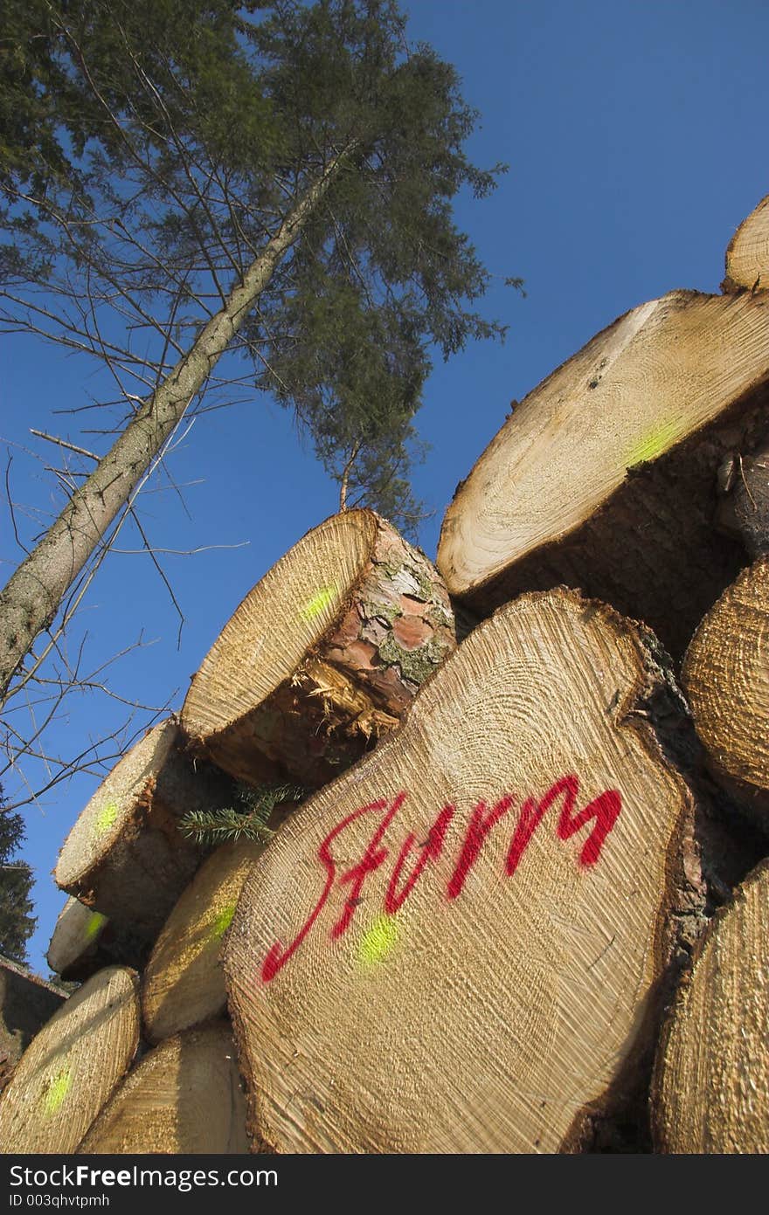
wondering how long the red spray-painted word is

40.8 centimeters

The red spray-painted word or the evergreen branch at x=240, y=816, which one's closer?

The red spray-painted word

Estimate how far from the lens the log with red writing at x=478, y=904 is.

98.9 centimeters

